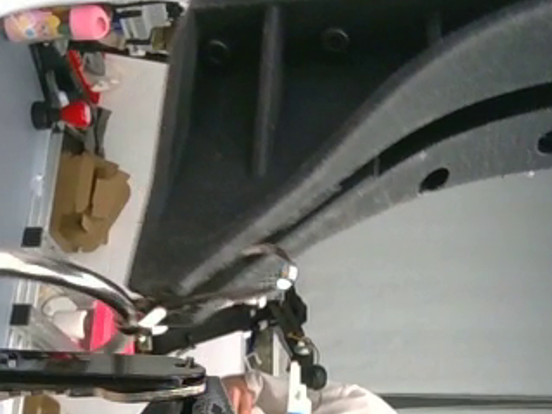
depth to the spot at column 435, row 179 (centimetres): 17.8
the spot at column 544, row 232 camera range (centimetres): 319.1
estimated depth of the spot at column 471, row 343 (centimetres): 300.0
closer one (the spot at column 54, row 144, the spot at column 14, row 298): spot at column 14, row 298
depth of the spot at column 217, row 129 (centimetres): 16.2
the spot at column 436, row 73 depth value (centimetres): 15.6
